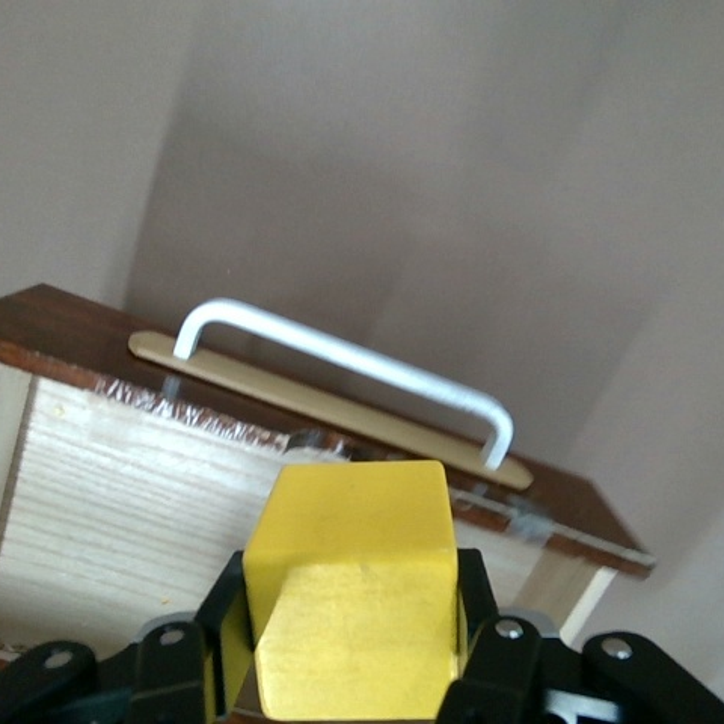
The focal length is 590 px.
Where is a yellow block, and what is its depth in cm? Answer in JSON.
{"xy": [352, 551], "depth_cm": 13.3}
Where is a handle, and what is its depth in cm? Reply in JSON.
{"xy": [242, 315], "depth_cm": 26.2}
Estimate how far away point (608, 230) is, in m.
0.401
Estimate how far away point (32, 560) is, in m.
0.331
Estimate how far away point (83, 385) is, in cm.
22.8
